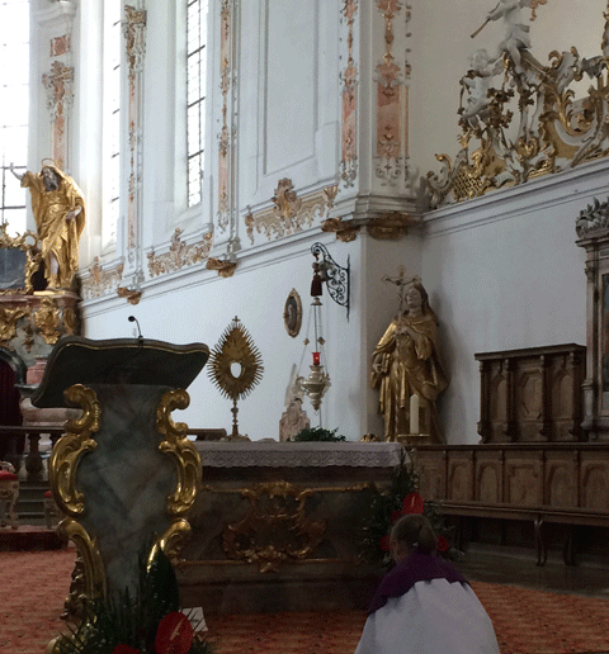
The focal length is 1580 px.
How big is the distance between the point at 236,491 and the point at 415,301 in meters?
8.49

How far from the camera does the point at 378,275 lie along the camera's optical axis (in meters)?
18.4

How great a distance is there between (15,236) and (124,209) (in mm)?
3446

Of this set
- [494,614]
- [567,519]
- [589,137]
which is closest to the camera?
[494,614]

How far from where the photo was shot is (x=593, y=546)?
46.6 feet

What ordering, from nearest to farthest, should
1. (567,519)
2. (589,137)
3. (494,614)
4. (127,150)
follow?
(494,614), (567,519), (589,137), (127,150)

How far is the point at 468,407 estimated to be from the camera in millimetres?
17795

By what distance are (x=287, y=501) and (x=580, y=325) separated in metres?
6.88

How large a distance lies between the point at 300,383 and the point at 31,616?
10148mm

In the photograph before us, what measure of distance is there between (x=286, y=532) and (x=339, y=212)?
909 centimetres

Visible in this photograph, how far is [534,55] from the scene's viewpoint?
1817 centimetres

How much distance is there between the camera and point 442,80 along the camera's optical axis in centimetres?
1865

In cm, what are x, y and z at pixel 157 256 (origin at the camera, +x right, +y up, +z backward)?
(-232, 111, -2491)

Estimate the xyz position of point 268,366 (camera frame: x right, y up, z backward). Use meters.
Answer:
(-0.48, -0.52, -20.85)

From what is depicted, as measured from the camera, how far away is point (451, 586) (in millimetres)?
6474

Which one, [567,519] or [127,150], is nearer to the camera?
[567,519]

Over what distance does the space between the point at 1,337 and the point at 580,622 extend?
66.6 feet

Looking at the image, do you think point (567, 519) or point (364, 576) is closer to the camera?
point (364, 576)

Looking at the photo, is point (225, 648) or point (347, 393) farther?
point (347, 393)

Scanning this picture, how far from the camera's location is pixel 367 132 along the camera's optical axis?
18.3 metres

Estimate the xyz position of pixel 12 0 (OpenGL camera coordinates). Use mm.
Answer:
(-5730, 6396, -30546)

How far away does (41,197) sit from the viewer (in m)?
28.5

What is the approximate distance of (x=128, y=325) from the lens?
1039 inches
